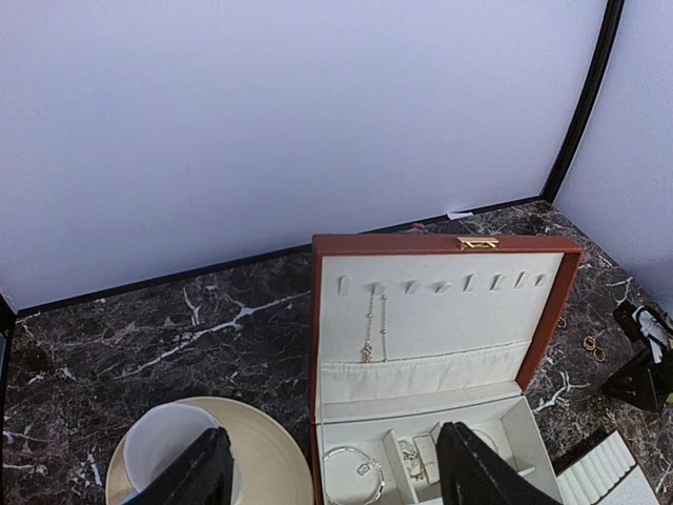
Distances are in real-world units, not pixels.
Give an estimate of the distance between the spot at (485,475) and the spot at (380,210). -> ~57.3 centimeters
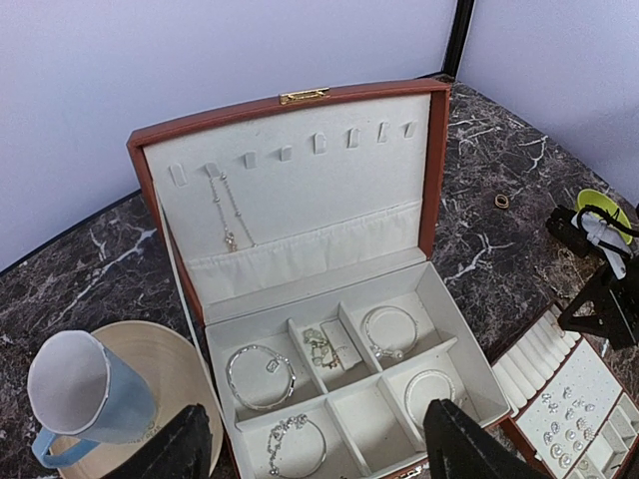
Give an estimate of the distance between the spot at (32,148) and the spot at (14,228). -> ~13.5 centimeters
